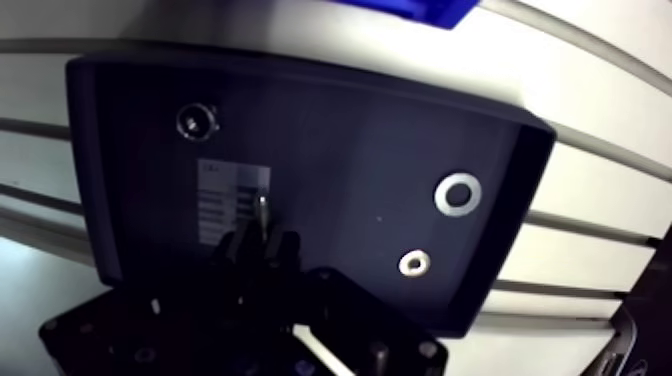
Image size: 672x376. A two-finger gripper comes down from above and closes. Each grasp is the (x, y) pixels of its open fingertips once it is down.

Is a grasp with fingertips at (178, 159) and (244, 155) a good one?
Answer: No

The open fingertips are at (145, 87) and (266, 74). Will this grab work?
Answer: No

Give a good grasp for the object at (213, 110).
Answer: [[159, 119], [250, 115]]

